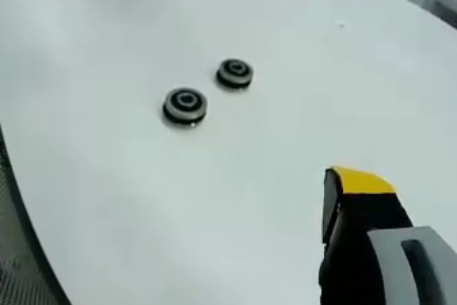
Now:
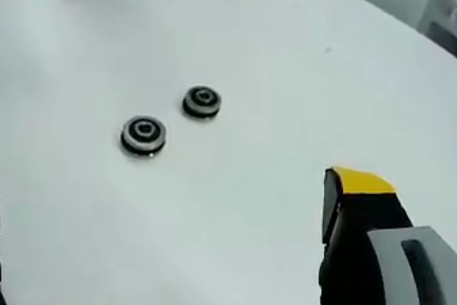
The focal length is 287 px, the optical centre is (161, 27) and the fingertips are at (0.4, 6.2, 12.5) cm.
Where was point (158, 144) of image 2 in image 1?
[200, 114]
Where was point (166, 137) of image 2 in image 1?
[206, 107]
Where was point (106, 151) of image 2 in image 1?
[150, 121]
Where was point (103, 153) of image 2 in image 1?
[147, 124]
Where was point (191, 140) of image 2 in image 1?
[229, 110]
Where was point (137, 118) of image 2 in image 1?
[178, 90]
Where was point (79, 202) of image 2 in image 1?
[128, 175]
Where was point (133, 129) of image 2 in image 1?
[175, 100]
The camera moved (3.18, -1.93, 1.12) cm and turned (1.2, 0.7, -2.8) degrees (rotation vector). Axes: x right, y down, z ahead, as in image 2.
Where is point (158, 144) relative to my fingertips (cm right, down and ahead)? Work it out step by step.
Match in image 1: (200, 114)
Lens distortion: small
Corrected for the turn = (200, 114) rotated by (-1.2, -0.7, 2.8) degrees = (192, 122)
Disparity in x = 192 - 158 = 34 px
Pixels from centre = 192 - 161 = 31 px
Depth = (focal length · move right - pixels from centre · move ahead) / disparity = (287 · 3.18 - 31 · 1.12) / 34 = (912.66 - 34.72) / 34 = 877.94 / 34 = 25.8 cm
Right of the camera ≈ -0.3 cm
Down from the camera ≈ 11.2 cm
From the fingertips = (right, down, depth) - fingertips = (-0.3, 11.2, 25.8) - (0.4, 6.2, 12.5) = (-0.7, 5.0, 13.3) cm
If I closed now, would that point be between the fingertips? no
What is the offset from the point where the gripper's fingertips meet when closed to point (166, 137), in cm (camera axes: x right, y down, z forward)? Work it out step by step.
Match in image 1: (206, 107)
Lens distortion: small
Corrected for the turn = (206, 107) rotated by (-1.2, -0.7, 2.8) degrees = (199, 115)
Disparity in x = 199 - 166 = 33 px
Pixels from centre = 199 - 161 = 38 px
Depth = (focal length · move right - pixels from centre · move ahead) / disparity = (287 · 3.18 - 38 · 1.12) / 33 = (912.66 - 42.56) / 33 = 870.1 / 33 = 26.4 cm
Right of the camera ≈ 0.4 cm
Down from the camera ≈ 10.7 cm
From the fingertips = (right, down, depth) - fingertips = (0.4, 10.7, 26.4) - (0.4, 6.2, 12.5) = (0.0, 4.5, 13.9) cm
If I closed now, would that point be between the fingertips? no
